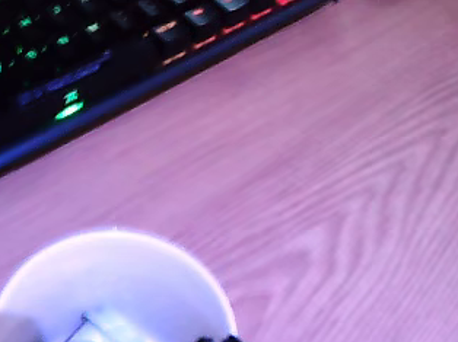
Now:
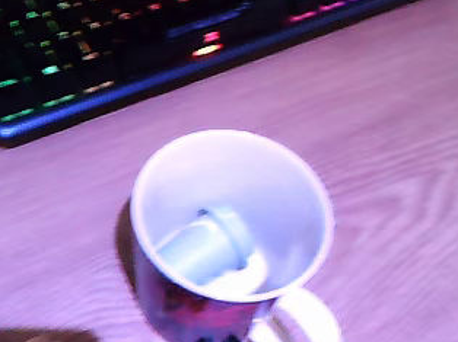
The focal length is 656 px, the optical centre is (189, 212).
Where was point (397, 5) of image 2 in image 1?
[274, 30]
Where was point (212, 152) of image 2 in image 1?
[82, 257]
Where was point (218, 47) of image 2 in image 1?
[82, 105]
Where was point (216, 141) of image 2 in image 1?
[85, 246]
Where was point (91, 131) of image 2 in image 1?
out of view
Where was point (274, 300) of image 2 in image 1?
out of view
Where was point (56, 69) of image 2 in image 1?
out of view
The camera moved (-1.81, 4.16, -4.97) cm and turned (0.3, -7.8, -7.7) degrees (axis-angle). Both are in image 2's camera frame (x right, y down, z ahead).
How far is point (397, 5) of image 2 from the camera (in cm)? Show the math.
Same point in image 1: (274, 30)
Lens distortion: small
With the camera's turn undone = (274, 30) rotated by (-0.3, 7.8, 7.7) degrees = (391, 48)
Disparity in y = 48 - 5 = 43 px
Pixels from centre = 48 - 212 = -164 px
Depth = (focal length × move down - pixels from centre × move ahead) / disparity = (656 × 4.16 - (-164) × (-4.97)) / 43 = (2728.96 - 815.08) / 43 = 1913.88 / 43 = 44.5 cm
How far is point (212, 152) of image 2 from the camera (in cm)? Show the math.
Same point in image 1: (82, 257)
Lens distortion: small
With the camera's turn undone = (82, 257) rotated by (-0.3, 7.8, 7.7) degrees = (167, 251)
Disparity in y = 251 - 152 = 99 px
Pixels from centre = 251 - 212 = 39 px
Depth = (focal length × move down - pixels from centre × move ahead) / disparity = (656 × 4.16 - 39 × (-4.97)) / 99 = (2728.96 - (-193.83)) / 99 = 2922.79 / 99 = 29.5 cm
